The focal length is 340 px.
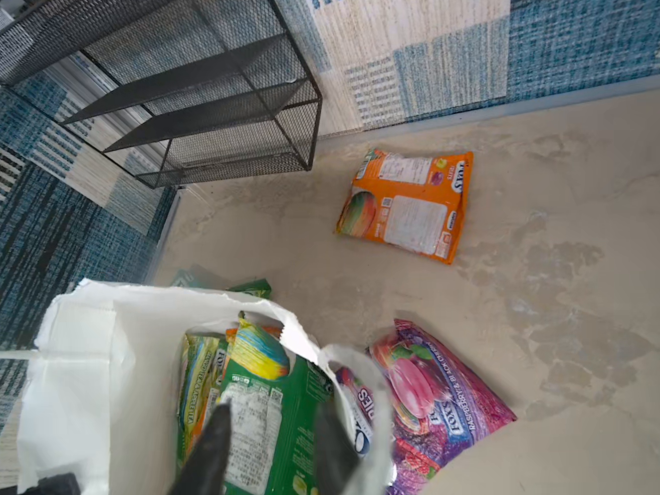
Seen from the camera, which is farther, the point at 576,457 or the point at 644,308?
the point at 644,308

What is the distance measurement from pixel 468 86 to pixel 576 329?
31.5 centimetres

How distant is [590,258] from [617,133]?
14.7cm

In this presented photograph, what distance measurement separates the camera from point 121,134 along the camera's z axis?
61.7cm

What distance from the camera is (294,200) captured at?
0.556 metres

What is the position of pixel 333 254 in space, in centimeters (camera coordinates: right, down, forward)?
(0.1, 0.9, 49.0)

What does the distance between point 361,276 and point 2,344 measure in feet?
1.768

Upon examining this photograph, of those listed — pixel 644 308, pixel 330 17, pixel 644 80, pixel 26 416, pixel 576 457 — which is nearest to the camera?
pixel 26 416

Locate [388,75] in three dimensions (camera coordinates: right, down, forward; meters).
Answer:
(0.078, -0.231, 0.497)

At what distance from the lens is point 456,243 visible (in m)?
0.425

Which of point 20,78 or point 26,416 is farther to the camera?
point 20,78

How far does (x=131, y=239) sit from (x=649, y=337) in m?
0.749

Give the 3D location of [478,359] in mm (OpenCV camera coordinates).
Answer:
(145, 106, 380)

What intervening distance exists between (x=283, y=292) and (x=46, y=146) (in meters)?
0.461

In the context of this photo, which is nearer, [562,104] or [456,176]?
[456,176]

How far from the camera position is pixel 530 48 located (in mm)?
450

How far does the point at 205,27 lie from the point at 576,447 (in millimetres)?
600

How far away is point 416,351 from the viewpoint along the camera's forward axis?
36.5cm

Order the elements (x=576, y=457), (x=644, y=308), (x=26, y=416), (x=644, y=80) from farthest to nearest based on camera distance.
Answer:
(x=644, y=80) → (x=644, y=308) → (x=576, y=457) → (x=26, y=416)

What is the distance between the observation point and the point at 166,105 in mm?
535

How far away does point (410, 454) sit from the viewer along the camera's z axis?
0.338 m

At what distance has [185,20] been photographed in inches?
17.29

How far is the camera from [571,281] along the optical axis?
15.12 inches
